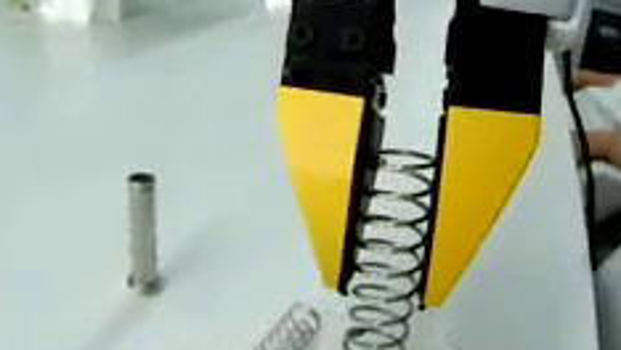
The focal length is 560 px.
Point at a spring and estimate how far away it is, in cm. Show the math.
Position in the image: (383, 290)
Opposite edges: (357, 251), (423, 262)
Size in pixels = √((423 - 357)² + (262 - 251)²) = 67 px
True size ≈ 1.6 cm
Depth = focal length · true size / size in pixels = 560 · 1.6 / 67 = 13.4 cm
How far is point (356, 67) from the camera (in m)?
0.124
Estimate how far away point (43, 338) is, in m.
0.209
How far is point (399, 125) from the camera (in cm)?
46.7
